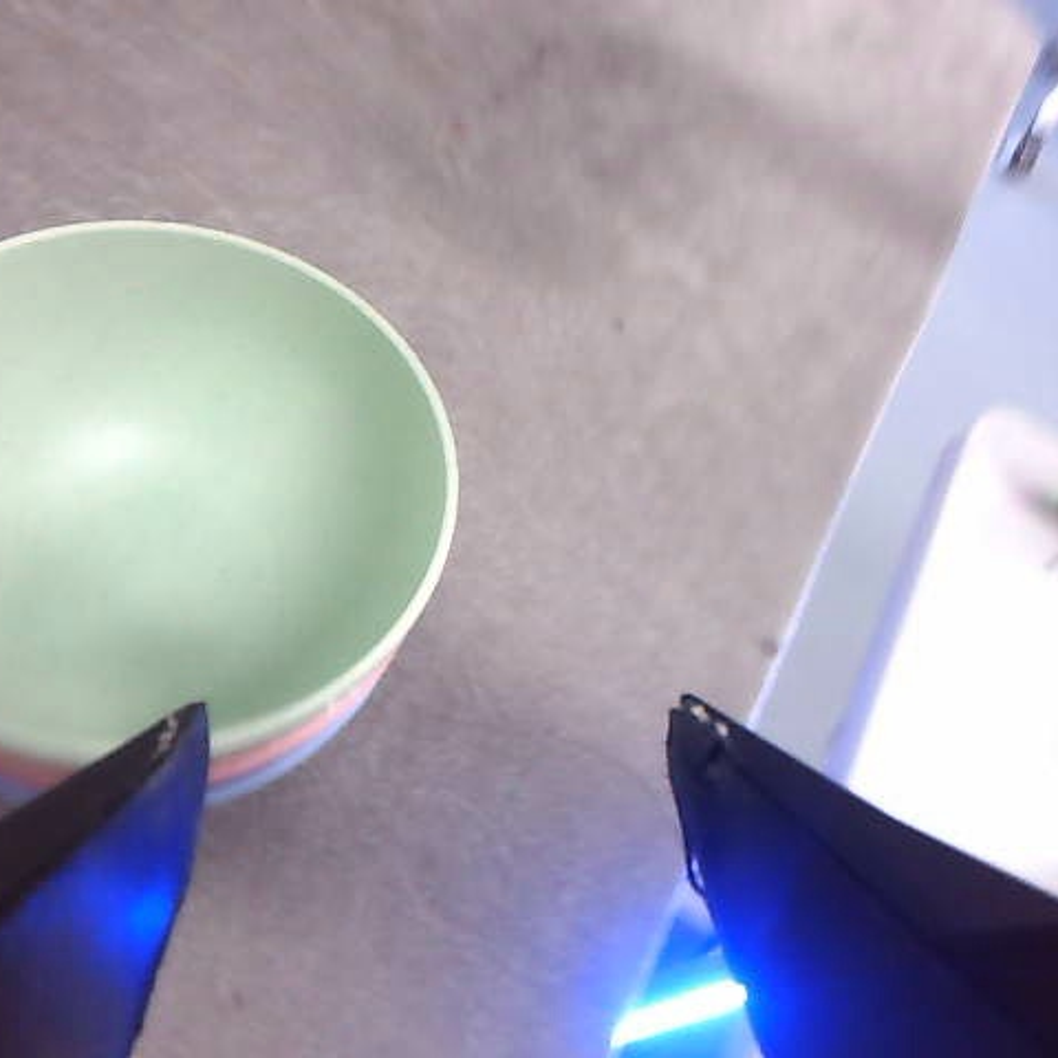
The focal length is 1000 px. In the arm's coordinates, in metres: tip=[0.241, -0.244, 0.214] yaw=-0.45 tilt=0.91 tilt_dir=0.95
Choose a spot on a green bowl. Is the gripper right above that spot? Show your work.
Green bowl: at (124, 472)
Spot straight below the gripper: (296, 953)
Error right in the picture ~ -0.070 m
Error up in the picture ~ 0.138 m
Picture right, in the arm's axes = (cos(yaw), sin(yaw)) = (cos(-0.45), sin(-0.45)) = (0.900, -0.435)
Picture up, in the arm's axes = (-sin(yaw), cos(yaw)) = (0.435, 0.900)
Move = error right * picture right + error up * picture up = -0.070 * (0.900, -0.435) + 0.138 * (0.435, 0.900) = (-0.003, 0.155) m
Goal = tip + move = (0.241, -0.244) + (-0.003, 0.155) = (0.238, -0.089) m
Distance to move = sqrt((-0.003)**2 + 0.155**2) = 0.155 m
Lined up (within 0.02 m)? 0.155 >= 0.02, so no
